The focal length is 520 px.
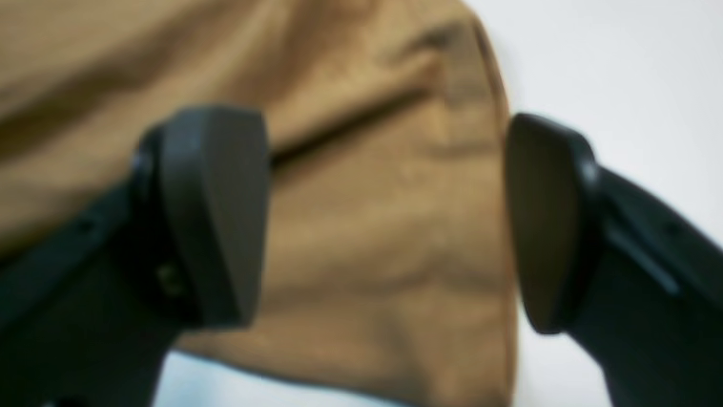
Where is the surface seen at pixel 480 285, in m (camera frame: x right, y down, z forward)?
(0.041, 0.028, 0.179)

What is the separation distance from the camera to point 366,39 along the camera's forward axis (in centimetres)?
24.2

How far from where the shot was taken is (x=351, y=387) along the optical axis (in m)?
0.17

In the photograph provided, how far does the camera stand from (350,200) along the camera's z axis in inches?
8.02

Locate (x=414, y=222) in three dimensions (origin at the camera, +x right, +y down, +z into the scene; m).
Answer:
(0.020, 0.007, 0.194)

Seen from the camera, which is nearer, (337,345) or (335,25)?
(337,345)

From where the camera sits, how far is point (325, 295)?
188 mm

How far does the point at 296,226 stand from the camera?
20.3 cm

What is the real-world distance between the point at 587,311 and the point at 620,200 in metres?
0.02

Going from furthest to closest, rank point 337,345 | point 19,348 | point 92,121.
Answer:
point 92,121
point 337,345
point 19,348

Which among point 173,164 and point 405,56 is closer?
point 173,164

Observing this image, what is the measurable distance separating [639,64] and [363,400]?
175 mm

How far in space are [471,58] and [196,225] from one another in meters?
0.17

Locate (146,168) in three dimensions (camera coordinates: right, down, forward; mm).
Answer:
(-33, -6, 83)

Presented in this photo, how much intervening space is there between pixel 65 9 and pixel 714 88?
319mm

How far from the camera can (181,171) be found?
0.08 metres

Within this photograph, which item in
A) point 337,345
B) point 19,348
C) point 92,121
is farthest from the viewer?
point 92,121

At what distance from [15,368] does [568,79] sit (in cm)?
21.3

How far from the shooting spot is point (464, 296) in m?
0.18

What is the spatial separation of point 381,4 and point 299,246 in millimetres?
129

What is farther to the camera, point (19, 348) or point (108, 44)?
point (108, 44)

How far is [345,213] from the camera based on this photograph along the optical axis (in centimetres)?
20.1

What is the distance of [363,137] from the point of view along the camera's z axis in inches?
8.52
